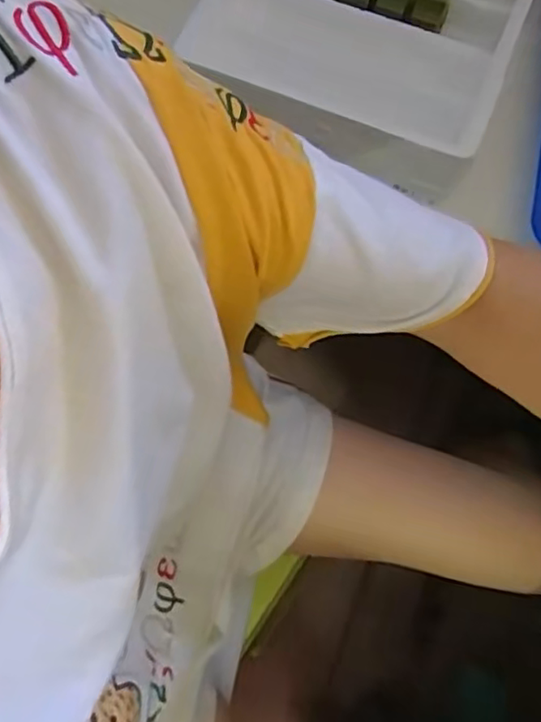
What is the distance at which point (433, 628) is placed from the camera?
3.608ft

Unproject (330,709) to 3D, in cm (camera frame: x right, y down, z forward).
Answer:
(10.0, 55.2, 107.0)

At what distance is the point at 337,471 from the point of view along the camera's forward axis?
1.965 feet

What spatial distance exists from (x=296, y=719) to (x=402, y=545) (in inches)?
24.72

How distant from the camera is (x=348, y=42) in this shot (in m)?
0.467

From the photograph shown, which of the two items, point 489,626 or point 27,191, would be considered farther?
point 489,626

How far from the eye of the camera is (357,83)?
18.37 inches

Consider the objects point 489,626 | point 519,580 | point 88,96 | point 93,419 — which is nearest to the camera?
point 88,96

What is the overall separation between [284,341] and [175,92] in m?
0.189

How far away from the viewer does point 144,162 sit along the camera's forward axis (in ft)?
0.679

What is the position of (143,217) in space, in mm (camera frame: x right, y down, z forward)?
(-45, -52, 214)

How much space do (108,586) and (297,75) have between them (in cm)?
41.6

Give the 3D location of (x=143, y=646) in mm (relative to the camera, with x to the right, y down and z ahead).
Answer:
(-89, 198, 469)

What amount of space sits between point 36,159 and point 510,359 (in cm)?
23.6

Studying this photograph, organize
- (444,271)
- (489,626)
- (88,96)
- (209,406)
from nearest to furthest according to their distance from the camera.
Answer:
(88,96) < (444,271) < (209,406) < (489,626)

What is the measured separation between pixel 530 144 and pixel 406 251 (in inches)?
14.08

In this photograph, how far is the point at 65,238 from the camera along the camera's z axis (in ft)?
0.662

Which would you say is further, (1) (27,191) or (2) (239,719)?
(2) (239,719)

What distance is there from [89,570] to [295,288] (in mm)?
144

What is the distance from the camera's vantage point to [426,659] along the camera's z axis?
1077mm

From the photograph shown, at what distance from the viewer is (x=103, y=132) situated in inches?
7.61

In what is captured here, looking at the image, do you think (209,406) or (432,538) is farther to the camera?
(432,538)

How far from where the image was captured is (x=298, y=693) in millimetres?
1103
